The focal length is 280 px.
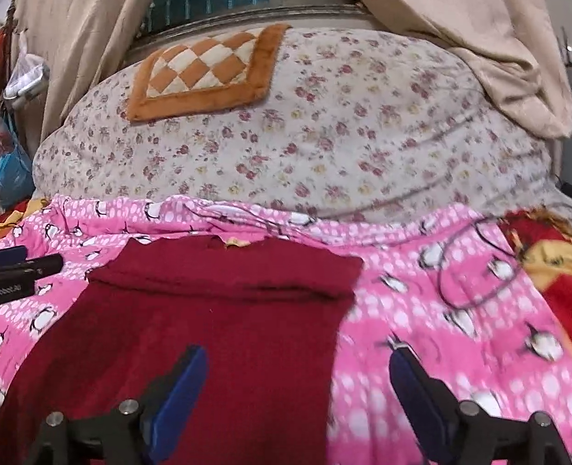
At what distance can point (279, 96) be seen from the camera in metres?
0.578

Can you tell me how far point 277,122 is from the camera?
1.932 feet

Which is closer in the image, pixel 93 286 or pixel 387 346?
pixel 387 346

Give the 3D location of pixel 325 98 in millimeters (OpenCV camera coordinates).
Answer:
(82, -294, 559)

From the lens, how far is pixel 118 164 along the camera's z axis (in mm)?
664

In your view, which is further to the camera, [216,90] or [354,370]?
[216,90]

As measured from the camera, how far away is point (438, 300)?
31.5cm

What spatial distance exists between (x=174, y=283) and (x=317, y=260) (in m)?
0.204

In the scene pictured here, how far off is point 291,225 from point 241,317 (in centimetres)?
26.6

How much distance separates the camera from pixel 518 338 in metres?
0.201

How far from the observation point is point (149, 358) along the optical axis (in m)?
0.224

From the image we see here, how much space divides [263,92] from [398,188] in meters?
0.350

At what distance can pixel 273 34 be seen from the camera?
571 millimetres

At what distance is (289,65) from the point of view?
566 millimetres

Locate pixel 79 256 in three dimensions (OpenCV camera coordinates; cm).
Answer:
(-45.1, 3.3, 49.1)

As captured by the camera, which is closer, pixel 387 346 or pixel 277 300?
pixel 387 346

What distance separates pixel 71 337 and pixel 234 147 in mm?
496

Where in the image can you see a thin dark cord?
(484, 273)
